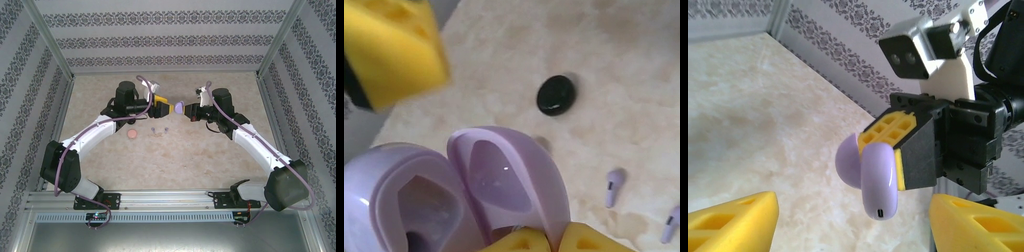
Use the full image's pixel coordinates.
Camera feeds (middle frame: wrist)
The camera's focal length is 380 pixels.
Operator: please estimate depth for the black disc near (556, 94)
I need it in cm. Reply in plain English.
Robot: The black disc near (556, 94) has a depth from the camera of 41.8 cm.
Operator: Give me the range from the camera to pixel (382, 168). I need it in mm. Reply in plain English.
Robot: In this image, the depth of pixel (382, 168) is roughly 94 mm.
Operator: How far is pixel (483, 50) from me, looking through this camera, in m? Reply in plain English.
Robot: Pixel (483, 50) sits 0.590 m from the camera.
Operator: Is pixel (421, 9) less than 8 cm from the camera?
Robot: no
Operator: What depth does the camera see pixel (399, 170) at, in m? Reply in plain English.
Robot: From the lens, pixel (399, 170) is about 0.095 m away.
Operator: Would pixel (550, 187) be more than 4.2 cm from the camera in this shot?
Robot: yes
